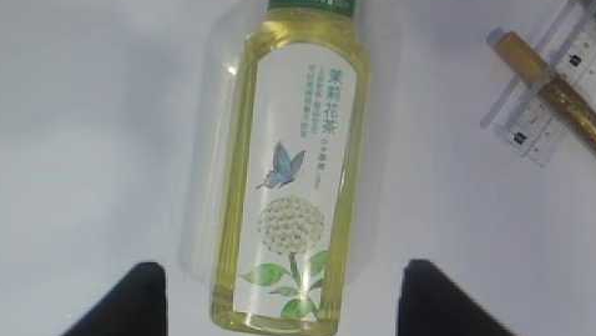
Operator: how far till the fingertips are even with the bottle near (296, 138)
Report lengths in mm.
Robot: Roughly 144 millimetres.
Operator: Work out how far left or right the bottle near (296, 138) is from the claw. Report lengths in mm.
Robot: Around 7 millimetres right.
